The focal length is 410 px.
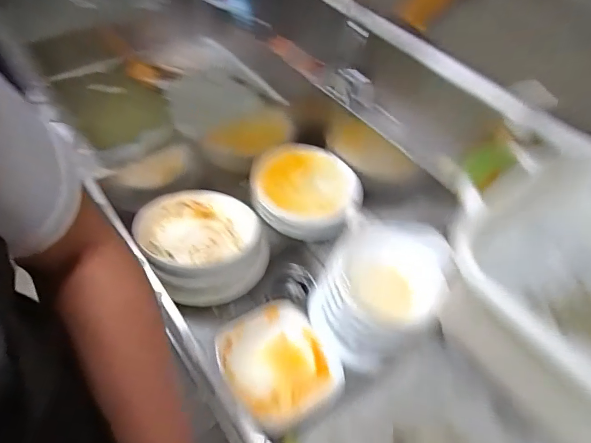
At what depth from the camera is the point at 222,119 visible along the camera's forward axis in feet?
3.50

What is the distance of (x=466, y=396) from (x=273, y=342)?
0.894ft

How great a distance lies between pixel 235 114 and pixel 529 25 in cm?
65.8

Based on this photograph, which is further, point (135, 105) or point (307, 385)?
point (135, 105)

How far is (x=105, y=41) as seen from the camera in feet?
3.97

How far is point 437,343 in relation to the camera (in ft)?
1.97

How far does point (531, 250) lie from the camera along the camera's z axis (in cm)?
67.7

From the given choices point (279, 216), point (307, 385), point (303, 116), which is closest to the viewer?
point (307, 385)

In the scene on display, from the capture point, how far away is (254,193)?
2.938 ft

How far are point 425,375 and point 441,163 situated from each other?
1.351ft

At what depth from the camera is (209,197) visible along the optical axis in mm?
870

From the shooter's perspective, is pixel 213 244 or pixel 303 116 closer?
pixel 213 244

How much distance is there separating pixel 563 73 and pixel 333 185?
0.47 m

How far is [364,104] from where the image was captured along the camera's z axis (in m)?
0.92

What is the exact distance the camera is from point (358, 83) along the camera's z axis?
3.004 feet

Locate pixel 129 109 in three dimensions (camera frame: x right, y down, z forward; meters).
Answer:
(-0.440, -0.295, 1.070)

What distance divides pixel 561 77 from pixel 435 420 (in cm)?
61.3

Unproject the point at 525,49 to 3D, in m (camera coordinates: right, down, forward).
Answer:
(0.398, -0.298, 0.739)

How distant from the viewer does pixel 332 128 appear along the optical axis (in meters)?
0.99

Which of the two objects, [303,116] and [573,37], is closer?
[573,37]

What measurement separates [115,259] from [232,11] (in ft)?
3.41

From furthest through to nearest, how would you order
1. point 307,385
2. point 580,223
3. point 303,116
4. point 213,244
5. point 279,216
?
1. point 303,116
2. point 279,216
3. point 213,244
4. point 580,223
5. point 307,385

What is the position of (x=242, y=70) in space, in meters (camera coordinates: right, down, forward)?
(-0.154, -0.439, 1.193)
